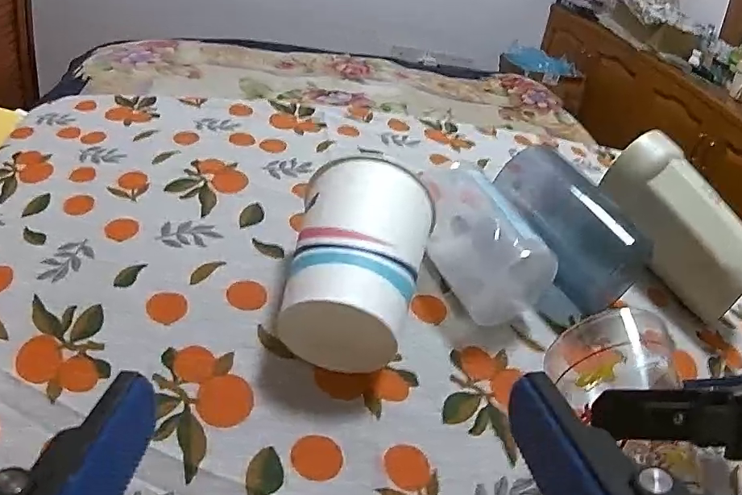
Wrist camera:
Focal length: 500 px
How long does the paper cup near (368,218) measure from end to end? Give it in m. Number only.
0.103
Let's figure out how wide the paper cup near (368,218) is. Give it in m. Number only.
0.054
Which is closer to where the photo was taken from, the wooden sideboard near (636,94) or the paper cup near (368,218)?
paper cup
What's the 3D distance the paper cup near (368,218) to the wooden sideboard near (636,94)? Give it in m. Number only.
1.886
